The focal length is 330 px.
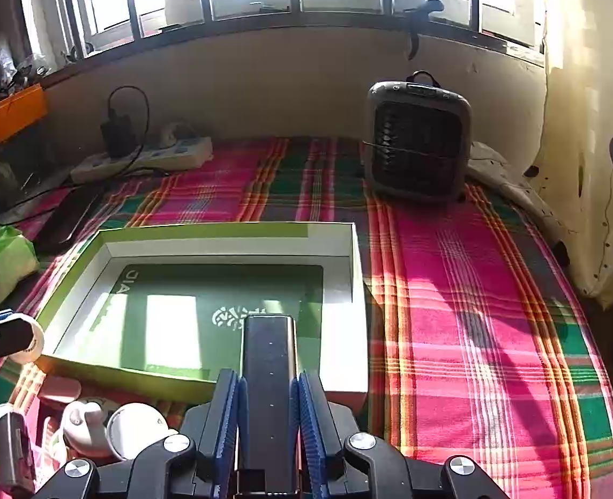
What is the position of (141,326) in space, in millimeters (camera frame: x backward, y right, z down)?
(-223, -124, 56)

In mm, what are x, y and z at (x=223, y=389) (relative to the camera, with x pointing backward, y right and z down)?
(-91, -25, 42)

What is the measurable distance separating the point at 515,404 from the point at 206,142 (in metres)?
0.501

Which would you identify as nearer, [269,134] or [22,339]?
[22,339]

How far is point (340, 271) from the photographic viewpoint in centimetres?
26.7

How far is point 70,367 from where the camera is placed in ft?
0.527

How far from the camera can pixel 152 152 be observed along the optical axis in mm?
462

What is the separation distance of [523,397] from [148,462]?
0.227 meters

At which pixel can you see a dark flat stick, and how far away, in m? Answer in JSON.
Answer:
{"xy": [268, 392], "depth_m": 0.101}

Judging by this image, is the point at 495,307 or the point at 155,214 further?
the point at 155,214

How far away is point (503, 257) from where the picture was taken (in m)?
0.292

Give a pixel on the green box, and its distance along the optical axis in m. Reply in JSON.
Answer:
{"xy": [74, 306], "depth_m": 0.232}

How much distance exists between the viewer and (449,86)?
0.438m

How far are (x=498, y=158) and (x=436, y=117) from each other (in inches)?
8.83

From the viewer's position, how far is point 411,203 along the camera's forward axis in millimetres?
362

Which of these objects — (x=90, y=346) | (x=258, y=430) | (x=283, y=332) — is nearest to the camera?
(x=258, y=430)

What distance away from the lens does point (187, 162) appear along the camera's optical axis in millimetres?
448

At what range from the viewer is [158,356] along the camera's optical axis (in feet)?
0.665

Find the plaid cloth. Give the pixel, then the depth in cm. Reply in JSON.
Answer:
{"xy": [480, 338], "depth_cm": 21.7}

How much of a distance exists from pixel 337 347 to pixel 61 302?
22.4 cm
